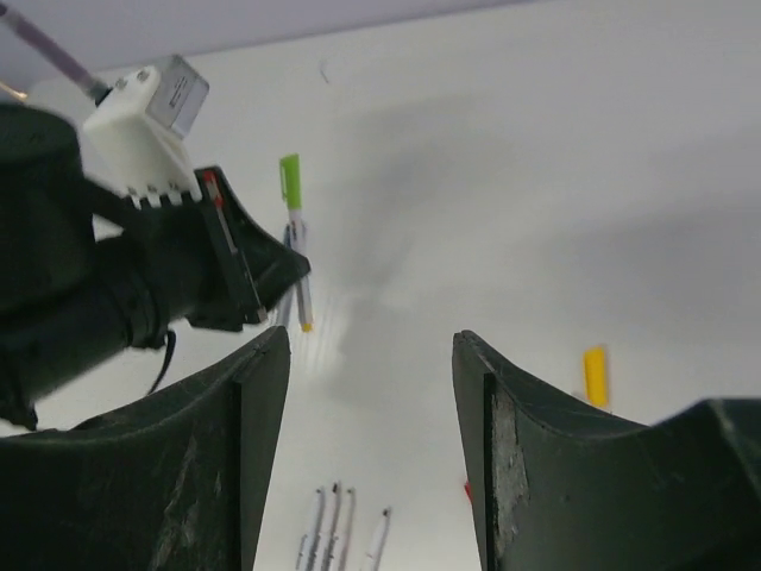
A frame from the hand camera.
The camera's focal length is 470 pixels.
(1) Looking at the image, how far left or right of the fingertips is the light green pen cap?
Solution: left 7.3 centimetres
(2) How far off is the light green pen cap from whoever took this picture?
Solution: around 35.1 centimetres
